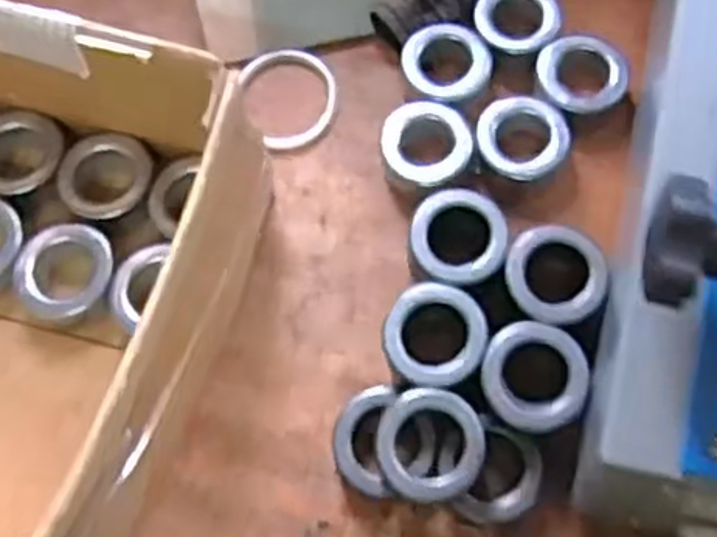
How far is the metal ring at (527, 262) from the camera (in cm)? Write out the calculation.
Edge pixels: (503, 276), (608, 277)
Actual size ≈ 7.0 cm
Size in pixels = √((608 − 503)² + (277 − 276)²) = 105 px
Focal length ≈ 980 px
Distance = focal length × actual size / size in pixels = 980 × 7.0 / 105 = 65.3 cm
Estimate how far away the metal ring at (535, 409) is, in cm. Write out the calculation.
Edge pixels: (535, 321), (535, 434)
Actual size ≈ 7.3 cm
Size in pixels = 434 − 321 = 113 px
Distance = focal length × actual size / size in pixels = 980 × 7.3 / 113 = 63.3 cm
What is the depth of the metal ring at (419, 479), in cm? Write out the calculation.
Edge pixels: (430, 388), (430, 504)
Actual size ≈ 7.4 cm
Size in pixels = 504 − 388 = 116 px
Distance = focal length × actual size / size in pixels = 980 × 7.4 / 116 = 62.5 cm
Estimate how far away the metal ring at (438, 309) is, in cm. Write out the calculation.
Edge pixels: (382, 335), (489, 335)
Actual size ≈ 7.1 cm
Size in pixels = 489 − 382 = 107 px
Distance = focal length × actual size / size in pixels = 980 × 7.1 / 107 = 65.0 cm
